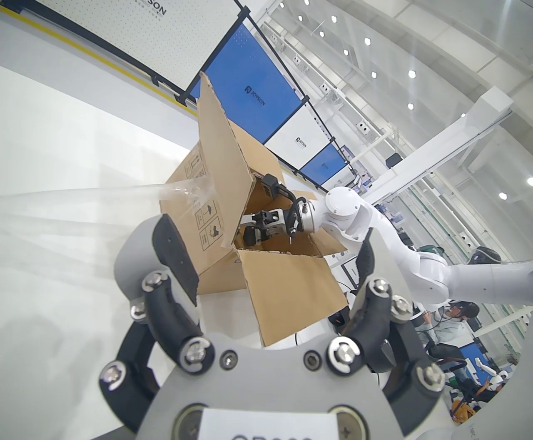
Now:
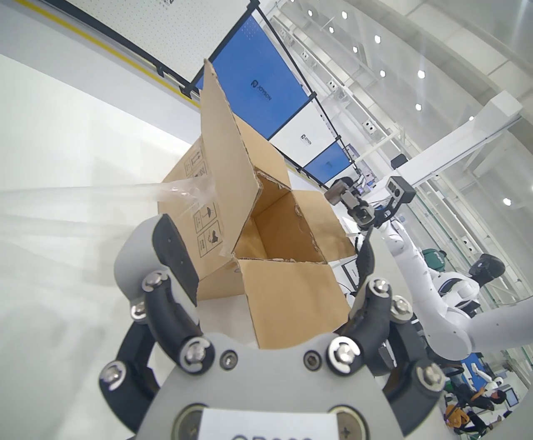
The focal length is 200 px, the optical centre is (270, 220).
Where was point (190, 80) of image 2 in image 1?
[184, 88]
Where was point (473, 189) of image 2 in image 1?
[468, 185]
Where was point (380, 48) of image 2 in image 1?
[370, 50]
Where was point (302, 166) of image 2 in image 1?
[298, 169]
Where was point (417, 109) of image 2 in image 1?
[409, 109]
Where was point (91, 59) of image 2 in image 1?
[87, 71]
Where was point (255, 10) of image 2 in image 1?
[246, 18]
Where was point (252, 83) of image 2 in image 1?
[246, 89]
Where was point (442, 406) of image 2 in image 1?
[448, 402]
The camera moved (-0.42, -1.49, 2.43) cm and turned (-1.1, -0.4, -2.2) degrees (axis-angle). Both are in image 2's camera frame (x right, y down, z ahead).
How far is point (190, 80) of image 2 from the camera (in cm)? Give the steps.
In image 1: (184, 88)
Lens distortion: too large to triangulate
Depth ≈ 215.7 cm
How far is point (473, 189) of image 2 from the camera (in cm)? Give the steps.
In image 1: (468, 185)
Lens distortion: too large to triangulate
Depth ≈ 698.7 cm
